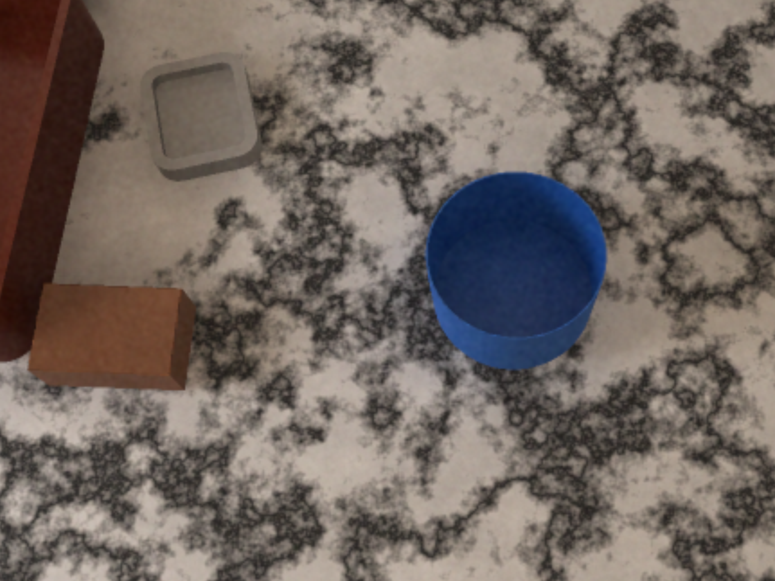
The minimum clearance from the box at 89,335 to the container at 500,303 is 15.1 cm.
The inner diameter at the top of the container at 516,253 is 10.4 cm.
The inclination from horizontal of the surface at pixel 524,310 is 0°.
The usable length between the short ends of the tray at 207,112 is 6.5 cm.
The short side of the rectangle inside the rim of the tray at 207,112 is 5.5 cm.
